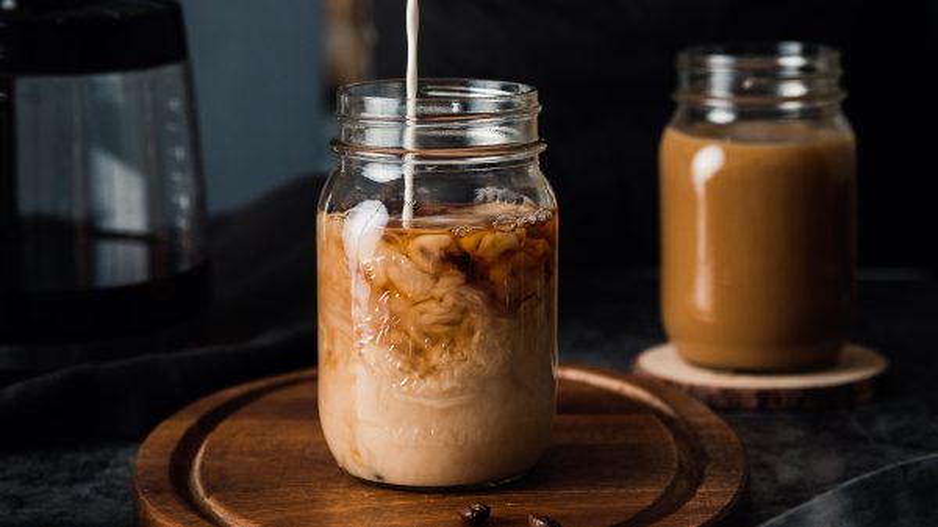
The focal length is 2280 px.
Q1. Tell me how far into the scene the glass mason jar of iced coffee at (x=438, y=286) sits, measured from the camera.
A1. ~74.9 centimeters

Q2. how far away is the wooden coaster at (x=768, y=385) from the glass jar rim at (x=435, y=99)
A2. ~23.0 centimeters

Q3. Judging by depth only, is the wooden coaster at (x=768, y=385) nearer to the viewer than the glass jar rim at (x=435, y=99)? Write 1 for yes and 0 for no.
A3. 0

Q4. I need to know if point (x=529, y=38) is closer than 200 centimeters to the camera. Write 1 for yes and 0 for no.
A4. 1

